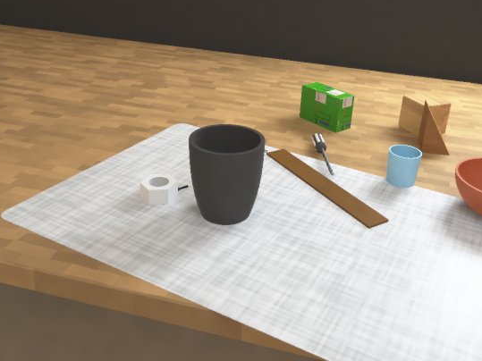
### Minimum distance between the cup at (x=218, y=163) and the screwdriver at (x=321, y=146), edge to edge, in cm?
12.6 cm

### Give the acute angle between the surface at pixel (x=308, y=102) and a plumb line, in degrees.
0 deg

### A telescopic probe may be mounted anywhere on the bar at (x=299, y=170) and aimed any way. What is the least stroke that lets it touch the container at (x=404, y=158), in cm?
6.9 cm

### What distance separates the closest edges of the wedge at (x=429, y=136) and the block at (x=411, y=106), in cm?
0.9 cm

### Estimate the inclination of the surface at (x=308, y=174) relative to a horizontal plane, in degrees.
0 deg

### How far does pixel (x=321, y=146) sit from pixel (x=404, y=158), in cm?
13.6 cm

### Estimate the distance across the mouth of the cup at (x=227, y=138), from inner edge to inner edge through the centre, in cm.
7.4 cm

